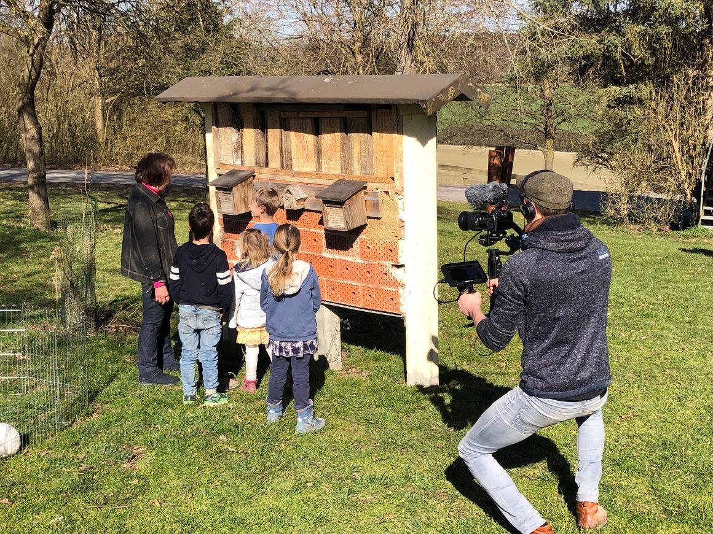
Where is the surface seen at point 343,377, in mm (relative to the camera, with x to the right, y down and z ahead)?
(-119, 990, 6203)

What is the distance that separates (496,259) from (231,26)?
12.2 meters

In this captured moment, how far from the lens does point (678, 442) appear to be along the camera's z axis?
496cm

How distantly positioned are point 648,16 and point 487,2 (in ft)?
30.8

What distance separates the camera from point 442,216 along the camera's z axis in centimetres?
1775

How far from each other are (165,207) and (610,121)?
16.3m

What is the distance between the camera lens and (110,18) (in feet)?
36.3

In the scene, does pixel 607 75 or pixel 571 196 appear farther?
pixel 607 75

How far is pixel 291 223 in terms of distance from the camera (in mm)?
5961

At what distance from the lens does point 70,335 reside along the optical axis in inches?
233

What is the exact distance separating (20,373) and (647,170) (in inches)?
597

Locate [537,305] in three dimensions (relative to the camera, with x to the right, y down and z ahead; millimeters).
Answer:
(857, 185, 3271)

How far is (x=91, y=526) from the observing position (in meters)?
3.95

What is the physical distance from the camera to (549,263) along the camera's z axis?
323 centimetres

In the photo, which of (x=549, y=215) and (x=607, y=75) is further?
(x=607, y=75)

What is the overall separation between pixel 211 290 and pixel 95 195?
1270cm

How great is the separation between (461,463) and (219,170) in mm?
3428

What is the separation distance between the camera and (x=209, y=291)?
17.2 feet

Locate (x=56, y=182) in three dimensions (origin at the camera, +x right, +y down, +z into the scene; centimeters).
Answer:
(-815, -229, 1877)

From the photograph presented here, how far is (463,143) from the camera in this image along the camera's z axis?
38594 mm

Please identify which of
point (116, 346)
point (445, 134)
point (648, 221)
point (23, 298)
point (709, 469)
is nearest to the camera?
point (709, 469)

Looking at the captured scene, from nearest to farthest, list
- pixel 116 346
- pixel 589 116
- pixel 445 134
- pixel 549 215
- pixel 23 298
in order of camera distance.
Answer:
pixel 549 215, pixel 116 346, pixel 23 298, pixel 589 116, pixel 445 134

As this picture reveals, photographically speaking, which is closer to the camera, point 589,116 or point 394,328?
point 394,328
